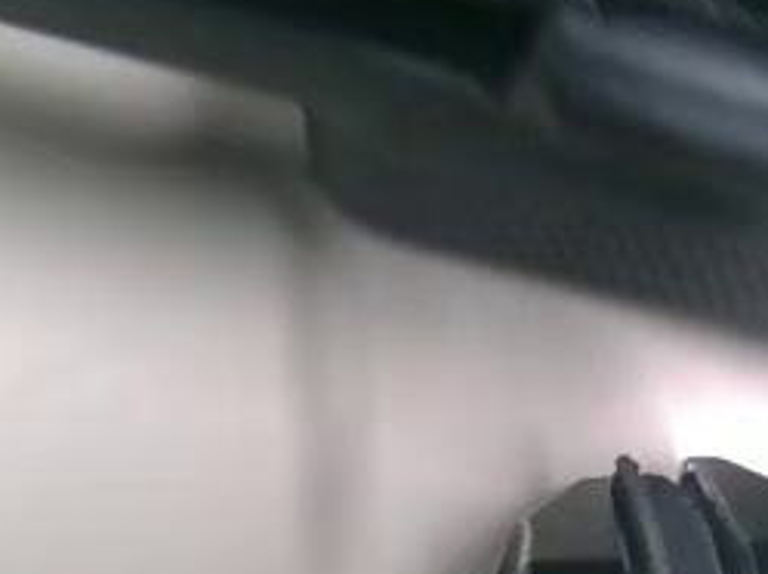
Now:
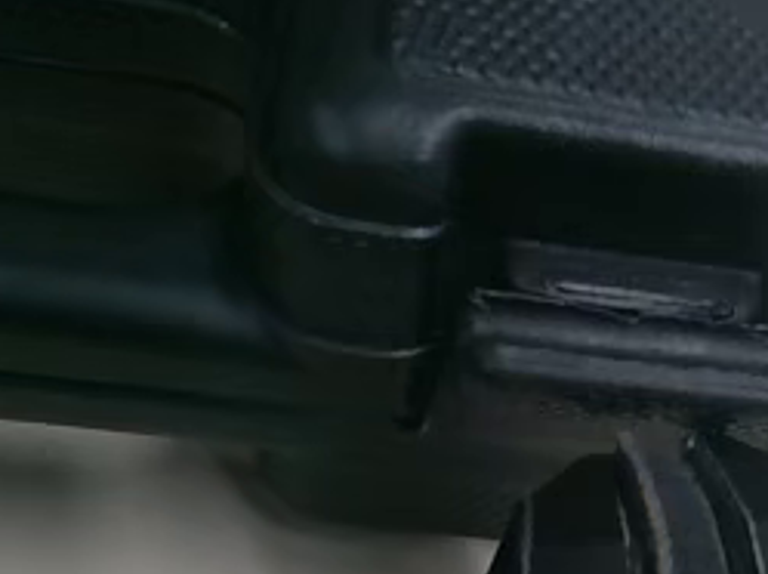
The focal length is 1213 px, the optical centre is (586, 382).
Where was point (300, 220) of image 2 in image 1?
moved
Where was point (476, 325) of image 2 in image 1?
moved
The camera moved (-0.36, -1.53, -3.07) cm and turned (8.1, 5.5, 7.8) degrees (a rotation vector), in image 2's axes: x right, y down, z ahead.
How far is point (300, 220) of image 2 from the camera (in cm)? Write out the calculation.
Same point in image 1: it moved, so can't triangulate
Estimated depth ≈ 8.8 cm
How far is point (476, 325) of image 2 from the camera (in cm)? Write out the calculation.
Same point in image 1: it moved, so can't triangulate
Estimated depth ≈ 9.4 cm
